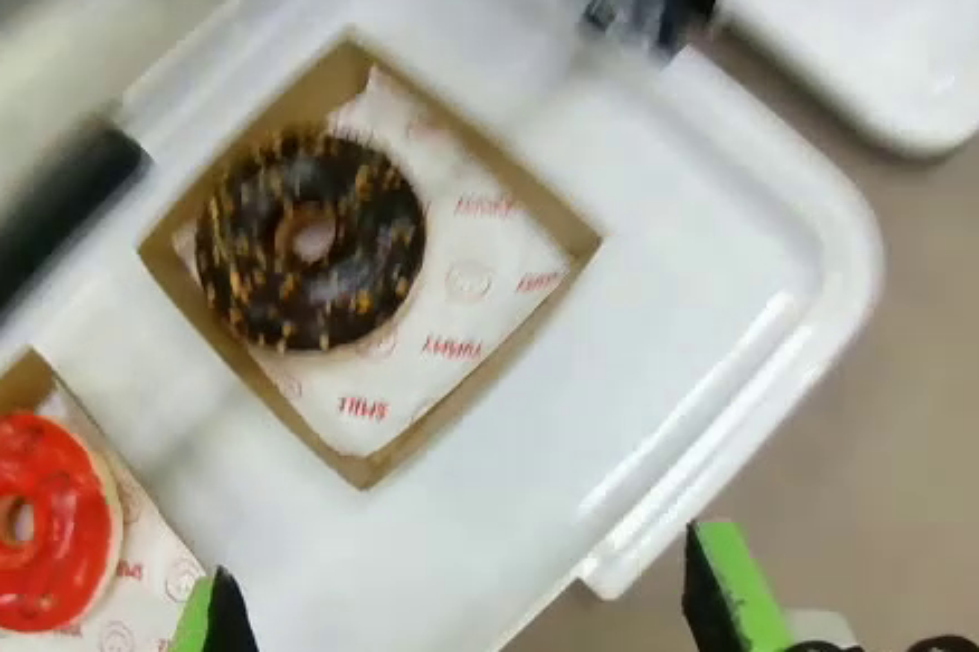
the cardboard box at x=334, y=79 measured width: 14.4 cm
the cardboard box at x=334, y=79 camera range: 33.1 cm
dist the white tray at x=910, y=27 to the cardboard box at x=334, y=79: 27.3 cm
